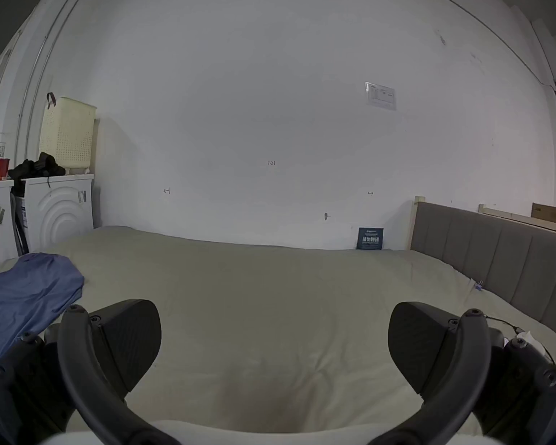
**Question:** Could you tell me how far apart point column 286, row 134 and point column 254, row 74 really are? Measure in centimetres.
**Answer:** Roughly 43.3 cm.

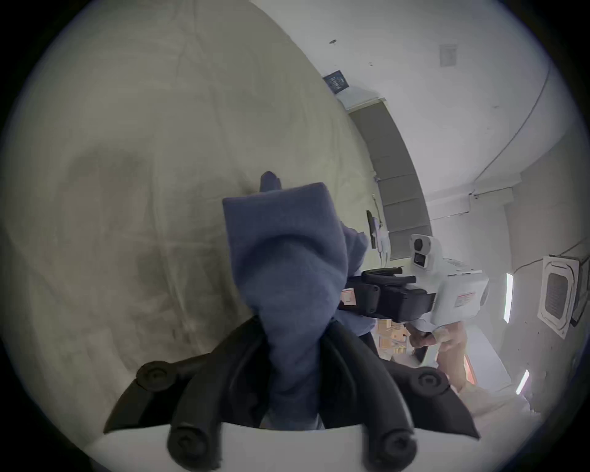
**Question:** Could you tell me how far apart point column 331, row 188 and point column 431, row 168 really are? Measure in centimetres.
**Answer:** Roughly 302.9 cm.

